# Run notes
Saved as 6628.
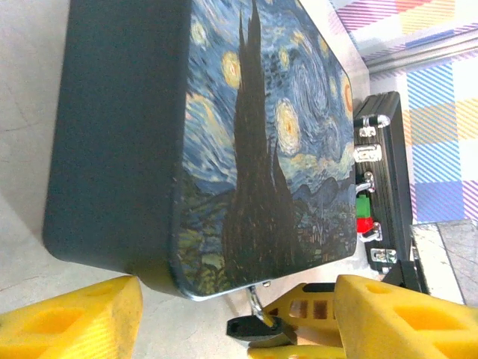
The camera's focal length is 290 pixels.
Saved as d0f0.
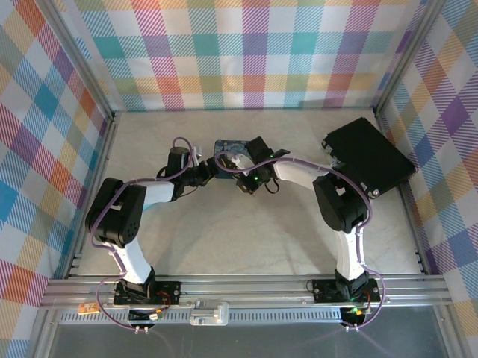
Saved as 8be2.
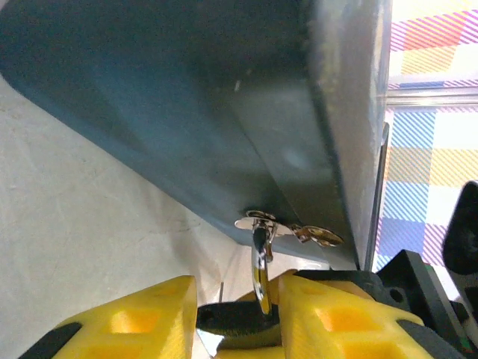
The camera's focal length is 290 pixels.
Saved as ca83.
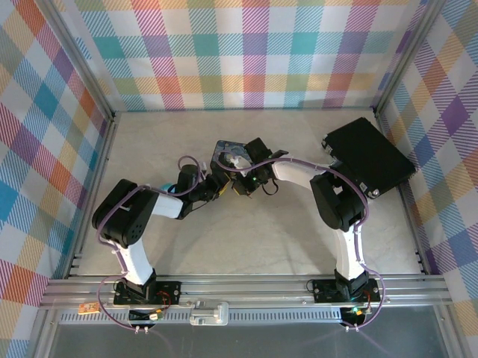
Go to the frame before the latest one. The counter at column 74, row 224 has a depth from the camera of 89 mm.
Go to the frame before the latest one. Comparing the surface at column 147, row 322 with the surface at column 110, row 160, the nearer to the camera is the surface at column 147, row 322.
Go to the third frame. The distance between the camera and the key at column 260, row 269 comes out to 100 mm.
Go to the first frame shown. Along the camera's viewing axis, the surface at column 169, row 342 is 158 mm out.
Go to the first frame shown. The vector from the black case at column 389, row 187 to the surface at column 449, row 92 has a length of 362 mm.
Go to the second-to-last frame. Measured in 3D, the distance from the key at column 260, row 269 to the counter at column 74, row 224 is 61 mm.
